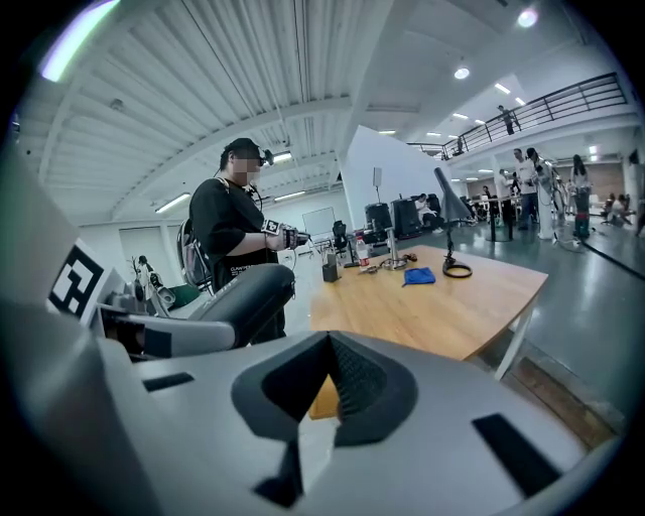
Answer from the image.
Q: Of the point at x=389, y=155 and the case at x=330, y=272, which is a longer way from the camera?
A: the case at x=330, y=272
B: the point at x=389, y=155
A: B
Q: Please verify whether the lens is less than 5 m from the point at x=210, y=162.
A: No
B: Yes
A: B
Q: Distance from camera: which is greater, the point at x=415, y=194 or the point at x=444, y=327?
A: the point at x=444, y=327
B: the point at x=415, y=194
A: B
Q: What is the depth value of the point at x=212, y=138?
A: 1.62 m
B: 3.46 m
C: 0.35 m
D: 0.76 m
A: A
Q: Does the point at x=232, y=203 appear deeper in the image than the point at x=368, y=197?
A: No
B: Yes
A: A
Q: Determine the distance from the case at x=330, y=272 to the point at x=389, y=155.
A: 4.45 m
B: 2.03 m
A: A
